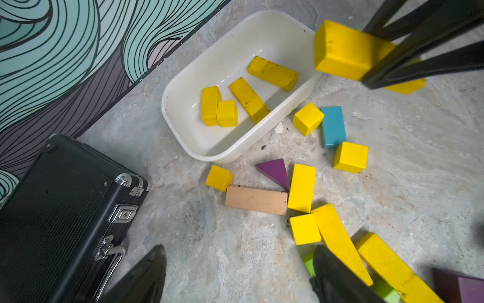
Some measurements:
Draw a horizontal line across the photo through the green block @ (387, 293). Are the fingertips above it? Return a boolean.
True.
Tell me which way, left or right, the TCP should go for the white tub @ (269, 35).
Right, judging by the image.
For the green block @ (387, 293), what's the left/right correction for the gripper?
Around 0.157 m to the right.
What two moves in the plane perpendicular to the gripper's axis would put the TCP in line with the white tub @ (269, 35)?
Go 0.057 m to the right and 0.130 m up.
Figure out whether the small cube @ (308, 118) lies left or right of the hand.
I'd say right.
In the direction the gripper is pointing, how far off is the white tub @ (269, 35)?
It's 0.308 m.
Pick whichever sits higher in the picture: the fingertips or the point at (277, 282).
The fingertips are higher in the picture.
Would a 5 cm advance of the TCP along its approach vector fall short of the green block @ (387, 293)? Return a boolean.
False
